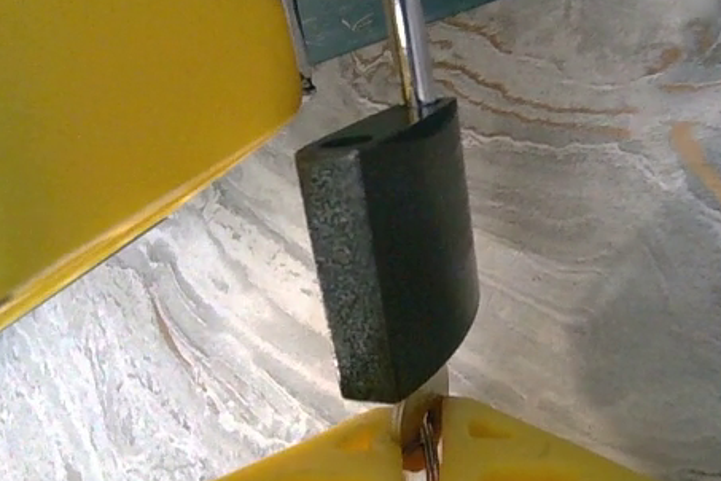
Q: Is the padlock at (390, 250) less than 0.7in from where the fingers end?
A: nope
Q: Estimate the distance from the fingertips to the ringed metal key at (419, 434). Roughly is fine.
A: It's 0.01m.
